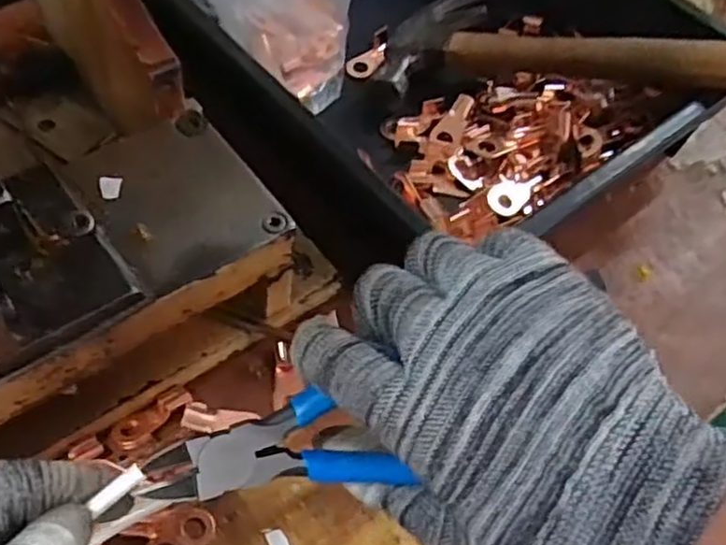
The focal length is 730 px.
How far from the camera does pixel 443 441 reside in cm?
20.2

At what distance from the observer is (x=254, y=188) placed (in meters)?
0.332

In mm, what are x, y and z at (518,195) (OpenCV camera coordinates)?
(85, -41, 428)

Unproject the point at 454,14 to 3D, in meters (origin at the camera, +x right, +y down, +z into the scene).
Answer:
(0.057, -0.168, 0.508)

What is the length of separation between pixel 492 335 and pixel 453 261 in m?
0.027

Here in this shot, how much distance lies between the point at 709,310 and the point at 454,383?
0.277 meters

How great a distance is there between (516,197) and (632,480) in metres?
0.242

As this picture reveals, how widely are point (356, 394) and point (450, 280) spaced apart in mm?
46

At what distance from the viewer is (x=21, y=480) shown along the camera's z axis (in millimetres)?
201

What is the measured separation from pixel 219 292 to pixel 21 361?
0.294ft

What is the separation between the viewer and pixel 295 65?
472 millimetres

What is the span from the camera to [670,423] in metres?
0.217

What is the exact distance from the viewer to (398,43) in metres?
0.494

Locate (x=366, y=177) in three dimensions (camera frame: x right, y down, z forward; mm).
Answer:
(0, -46, 368)

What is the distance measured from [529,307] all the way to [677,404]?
0.171 ft

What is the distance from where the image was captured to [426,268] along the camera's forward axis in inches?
9.15

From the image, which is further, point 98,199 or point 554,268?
point 98,199

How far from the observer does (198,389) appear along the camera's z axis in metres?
0.361

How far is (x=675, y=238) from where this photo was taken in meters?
0.458

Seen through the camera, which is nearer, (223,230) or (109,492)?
(109,492)
